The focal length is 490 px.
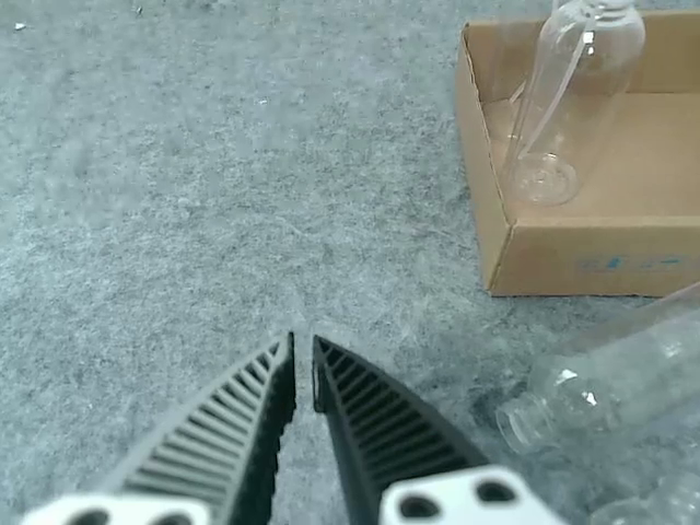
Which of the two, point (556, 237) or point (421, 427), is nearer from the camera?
point (421, 427)

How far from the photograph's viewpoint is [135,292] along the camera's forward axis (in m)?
0.264

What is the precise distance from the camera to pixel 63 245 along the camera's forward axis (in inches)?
11.33

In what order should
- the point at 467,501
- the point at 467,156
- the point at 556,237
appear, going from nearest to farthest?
the point at 467,501 < the point at 556,237 < the point at 467,156

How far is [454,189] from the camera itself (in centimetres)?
28.4

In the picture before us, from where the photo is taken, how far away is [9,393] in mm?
239

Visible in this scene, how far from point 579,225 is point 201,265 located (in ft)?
0.617

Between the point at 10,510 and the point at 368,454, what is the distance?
0.681 feet

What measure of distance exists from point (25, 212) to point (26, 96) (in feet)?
0.419

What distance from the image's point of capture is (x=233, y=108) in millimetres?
345

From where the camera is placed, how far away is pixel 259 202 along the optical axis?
29.3 cm

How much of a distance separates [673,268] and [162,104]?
331mm

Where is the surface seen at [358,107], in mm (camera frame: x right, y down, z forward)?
(6, -111, 335)

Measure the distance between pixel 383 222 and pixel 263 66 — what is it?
178mm

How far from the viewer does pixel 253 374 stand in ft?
0.371

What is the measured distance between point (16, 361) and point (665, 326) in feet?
0.981

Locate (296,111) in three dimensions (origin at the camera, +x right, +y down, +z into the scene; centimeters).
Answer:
(-3.6, -11.0, 33.8)

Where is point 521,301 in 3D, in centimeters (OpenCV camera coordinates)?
(8.4, 1.5, 24.0)

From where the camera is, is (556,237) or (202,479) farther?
(556,237)

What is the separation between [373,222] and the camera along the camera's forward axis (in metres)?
0.277

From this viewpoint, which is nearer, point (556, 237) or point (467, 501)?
point (467, 501)

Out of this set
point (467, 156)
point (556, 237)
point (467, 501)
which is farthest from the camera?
point (467, 156)

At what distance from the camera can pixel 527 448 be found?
194 mm
